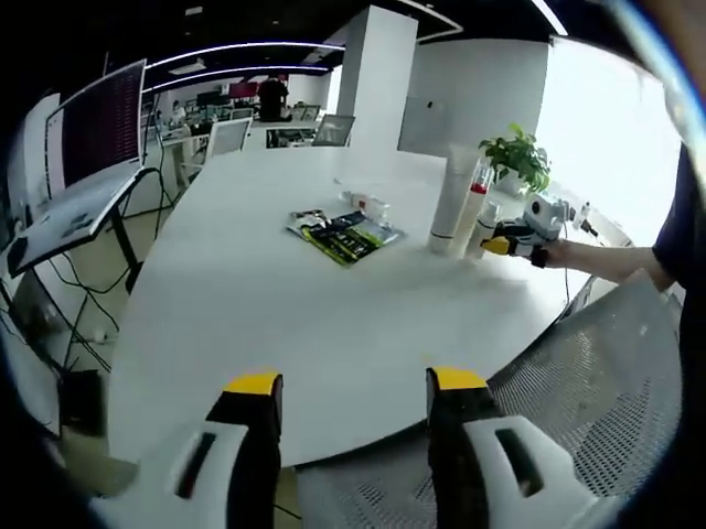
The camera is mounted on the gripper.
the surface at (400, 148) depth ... 140.6 in
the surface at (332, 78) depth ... 172.6 in
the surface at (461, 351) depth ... 9.3 in
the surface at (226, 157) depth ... 33.4 in
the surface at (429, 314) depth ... 10.9 in
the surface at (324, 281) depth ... 12.0 in
